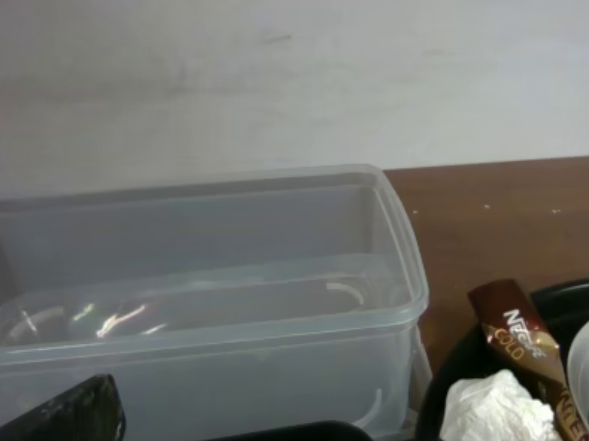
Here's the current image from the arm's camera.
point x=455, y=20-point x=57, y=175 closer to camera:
point x=455, y=20
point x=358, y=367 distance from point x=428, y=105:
0.432 meters
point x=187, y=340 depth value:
0.224 meters
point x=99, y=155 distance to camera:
0.629 meters
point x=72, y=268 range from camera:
0.417 meters
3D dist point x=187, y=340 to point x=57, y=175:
0.496 meters
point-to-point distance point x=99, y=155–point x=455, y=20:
0.455 meters
